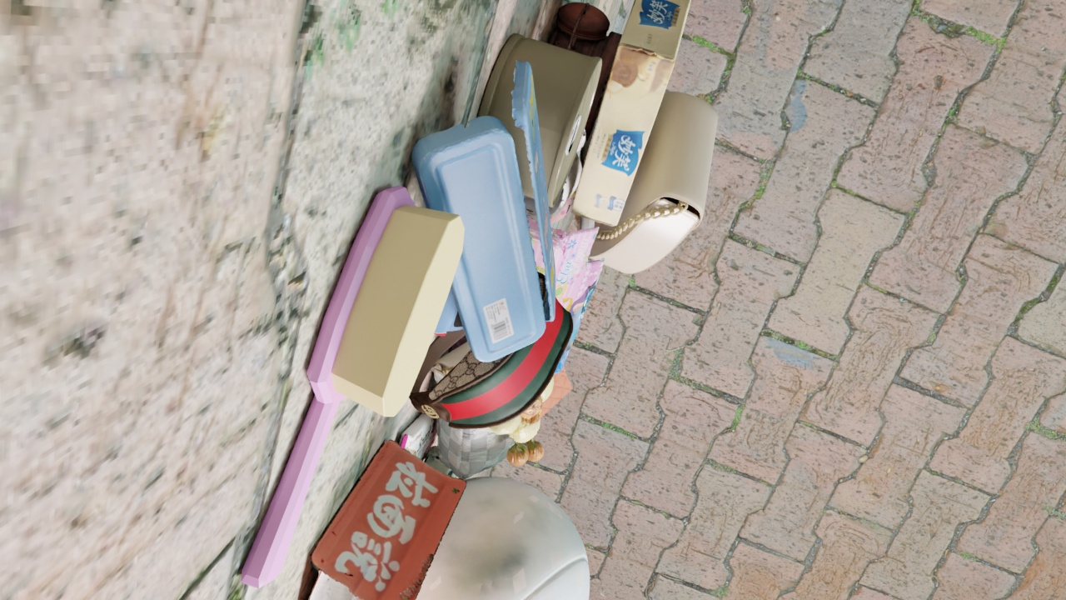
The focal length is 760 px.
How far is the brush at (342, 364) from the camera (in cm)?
42.4
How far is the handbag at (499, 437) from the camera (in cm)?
81.7
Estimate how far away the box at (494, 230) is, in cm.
52.6
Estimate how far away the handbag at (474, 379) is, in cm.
67.0
